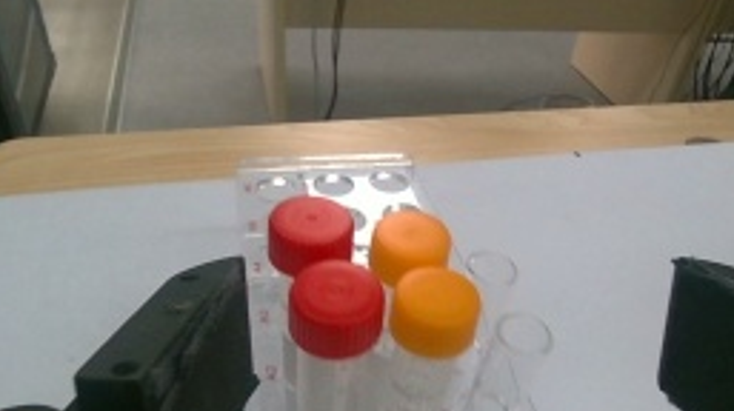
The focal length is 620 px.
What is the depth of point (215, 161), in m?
0.427
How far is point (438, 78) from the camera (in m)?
2.086
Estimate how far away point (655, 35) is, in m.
1.751
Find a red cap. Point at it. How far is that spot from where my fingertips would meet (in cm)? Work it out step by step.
Where the fingertips would meet: pixel (448, 298), depth ≈ 11.2 cm
Red cap: pixel (338, 295), depth ≈ 13.3 cm
Ahead = object depth - fingertip depth = 13.3 - 11.2 = 2.1 cm
Right of the fingertips ≈ -2.2 cm
Down from the fingertips ≈ 0.0 cm
Straight-line distance = √(ahead² + right² + down²) = √(2.1² + (-2.2)² + 0.0²) = 3.0 cm
